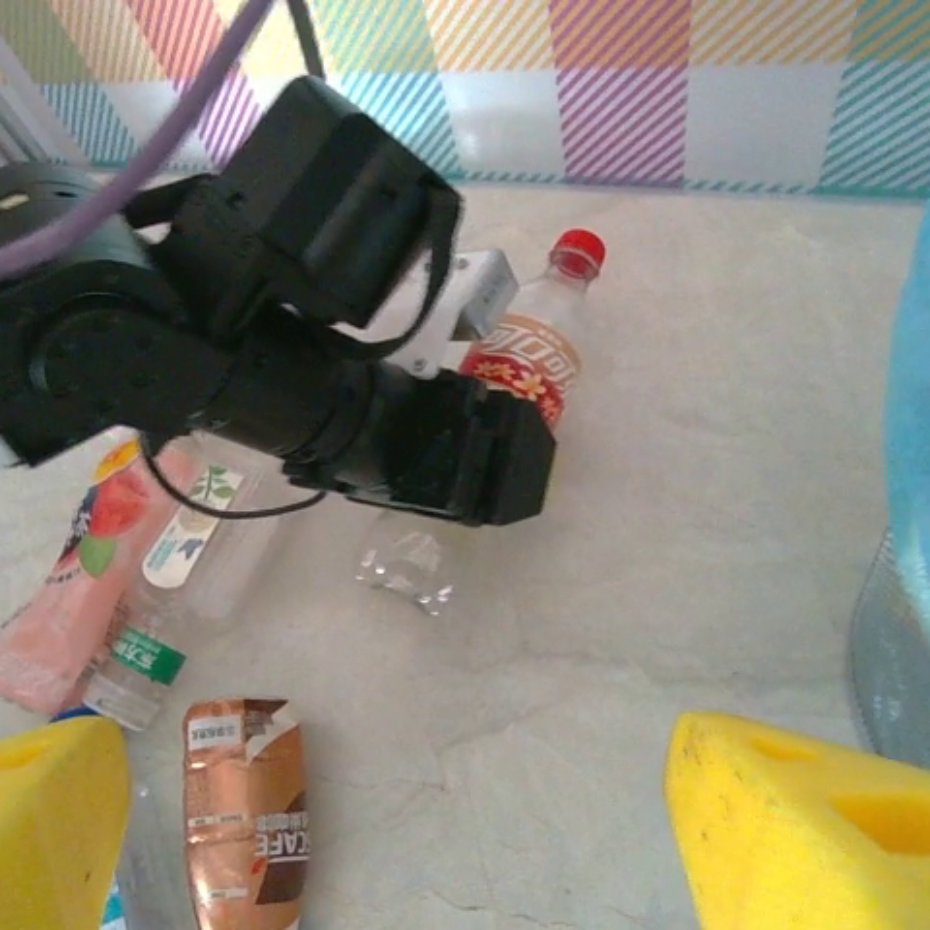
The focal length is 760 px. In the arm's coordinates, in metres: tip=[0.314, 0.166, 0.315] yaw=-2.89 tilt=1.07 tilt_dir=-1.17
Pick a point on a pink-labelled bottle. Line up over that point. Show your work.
Pink-labelled bottle: at (62, 601)
Where the gripper would land: (569, 910)
Offset right in the picture ≈ -0.257 m
Offset up in the picture ≈ 0.154 m
Picture right, in the arm's axes = (cos(yaw), sin(yaw)) = (cos(-2.89), sin(-2.89)) = (-0.969, -0.249)
Picture up, in the arm's axes = (-sin(yaw), cos(yaw)) = (0.249, -0.969)
Move = offset right * picture right + offset up * picture up = -0.257 * (-0.969, -0.249) + 0.154 * (0.249, -0.969) = (0.287, -0.085) m
New position = tip + move = (0.314, 0.166) + (0.287, -0.085) = (0.601, 0.081) m
Distance to move = sqrt(0.287^2 + (-0.085)^2) = 0.299 m
Lined up already (within 0.02 m)? 0.299 >= 0.02, so no
